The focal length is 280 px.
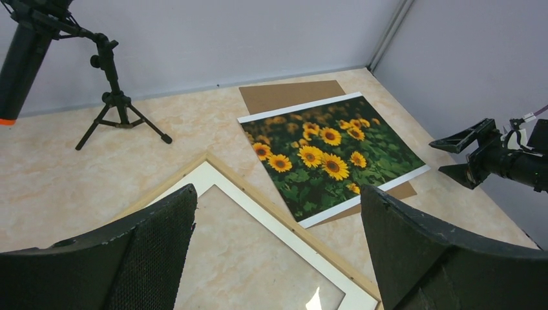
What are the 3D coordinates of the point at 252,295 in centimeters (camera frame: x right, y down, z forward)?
(-4.1, 22.1, 43.8)

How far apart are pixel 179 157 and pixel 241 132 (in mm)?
149

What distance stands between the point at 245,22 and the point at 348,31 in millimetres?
330

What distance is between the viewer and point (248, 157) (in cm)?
59.9

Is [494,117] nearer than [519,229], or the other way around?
[519,229]

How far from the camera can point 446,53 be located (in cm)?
75.2

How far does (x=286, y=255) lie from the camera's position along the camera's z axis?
0.49 m

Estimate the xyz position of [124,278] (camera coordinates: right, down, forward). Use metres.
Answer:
(-0.044, 0.035, 0.079)

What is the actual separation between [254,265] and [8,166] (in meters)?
0.46

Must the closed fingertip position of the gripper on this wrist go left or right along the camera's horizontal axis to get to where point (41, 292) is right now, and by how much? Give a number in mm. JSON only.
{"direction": "left", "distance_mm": 47}

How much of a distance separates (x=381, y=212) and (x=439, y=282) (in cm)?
4.3

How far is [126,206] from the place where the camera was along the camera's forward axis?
1.569ft

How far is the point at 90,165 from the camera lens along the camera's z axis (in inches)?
20.02

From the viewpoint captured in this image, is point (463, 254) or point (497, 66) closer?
point (463, 254)

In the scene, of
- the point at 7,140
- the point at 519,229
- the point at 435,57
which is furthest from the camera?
the point at 435,57

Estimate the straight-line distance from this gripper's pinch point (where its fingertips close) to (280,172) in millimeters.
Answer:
443

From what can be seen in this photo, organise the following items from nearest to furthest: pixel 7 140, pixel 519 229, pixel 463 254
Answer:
pixel 463 254
pixel 7 140
pixel 519 229

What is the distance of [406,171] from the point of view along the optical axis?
0.68 metres

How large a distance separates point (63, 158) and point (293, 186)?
433 mm

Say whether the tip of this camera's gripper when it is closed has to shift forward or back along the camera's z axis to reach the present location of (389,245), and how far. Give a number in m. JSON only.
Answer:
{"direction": "back", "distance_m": 0.041}

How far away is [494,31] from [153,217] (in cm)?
84.0

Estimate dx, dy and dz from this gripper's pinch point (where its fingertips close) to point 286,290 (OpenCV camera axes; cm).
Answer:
(1.3, 20.2, 30.4)

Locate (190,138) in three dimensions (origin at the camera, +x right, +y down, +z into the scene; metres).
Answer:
(-0.187, -0.035, 0.596)

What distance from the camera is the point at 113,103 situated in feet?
1.71

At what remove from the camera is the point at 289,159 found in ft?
2.03

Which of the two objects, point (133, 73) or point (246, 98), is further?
point (246, 98)

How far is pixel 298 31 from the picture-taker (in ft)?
2.37
